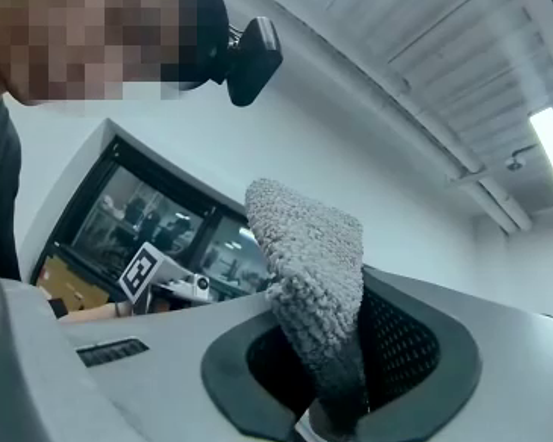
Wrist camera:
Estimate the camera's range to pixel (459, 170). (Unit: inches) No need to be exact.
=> 74 in
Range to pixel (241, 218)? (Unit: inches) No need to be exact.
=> 81 in
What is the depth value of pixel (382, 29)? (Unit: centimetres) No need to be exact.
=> 146 cm
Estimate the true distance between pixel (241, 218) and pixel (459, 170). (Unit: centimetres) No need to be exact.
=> 228 cm
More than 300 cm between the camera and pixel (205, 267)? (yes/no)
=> no
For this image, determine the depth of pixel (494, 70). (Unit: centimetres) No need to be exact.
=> 117 cm
